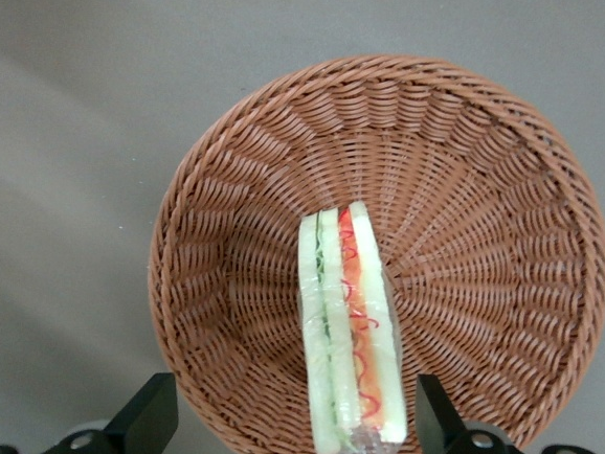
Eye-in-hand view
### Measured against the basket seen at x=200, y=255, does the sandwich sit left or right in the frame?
right

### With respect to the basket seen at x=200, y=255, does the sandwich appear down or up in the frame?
down

